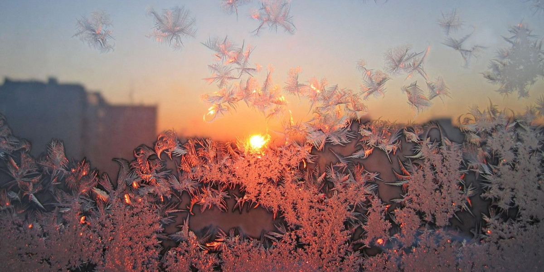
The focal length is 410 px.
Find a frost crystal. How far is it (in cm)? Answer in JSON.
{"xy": [172, 26], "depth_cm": 18.9}
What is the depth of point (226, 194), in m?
0.185
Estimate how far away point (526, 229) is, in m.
0.187
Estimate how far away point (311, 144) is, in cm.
18.4
